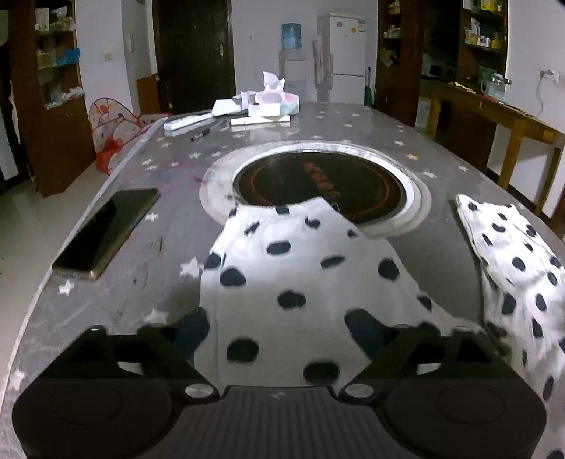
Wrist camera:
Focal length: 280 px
the point at (126, 41) depth (from camera): 82 inches
camera-nearest of the grey star-printed table at (130, 245) and the round black inset hob at (320, 182): The grey star-printed table
the point at (80, 296) or the point at (510, 218) farther away: The point at (510, 218)
the point at (281, 193) z distance from camera: 14 inches
the point at (66, 170) vs the point at (286, 297) nearer camera: The point at (286, 297)
the point at (106, 67) z-depth: 82 inches
